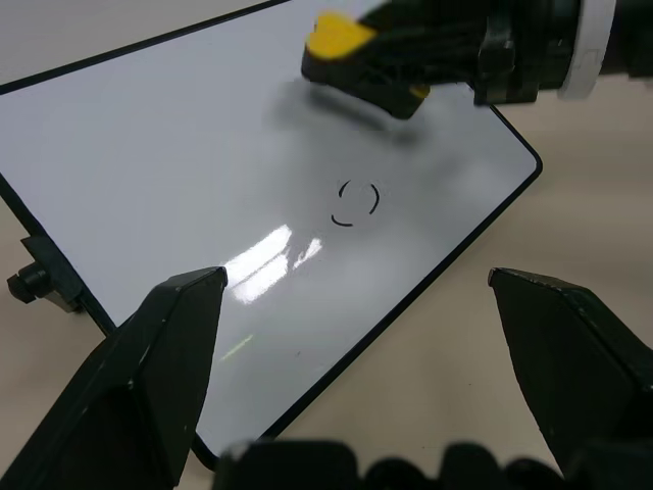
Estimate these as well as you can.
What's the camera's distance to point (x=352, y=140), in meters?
0.241 m

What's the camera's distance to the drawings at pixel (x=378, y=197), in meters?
0.234 m

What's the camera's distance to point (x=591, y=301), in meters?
0.073 m

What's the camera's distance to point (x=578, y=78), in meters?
0.175 m

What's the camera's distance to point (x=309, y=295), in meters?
0.201 m

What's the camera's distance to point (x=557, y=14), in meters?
0.162 m

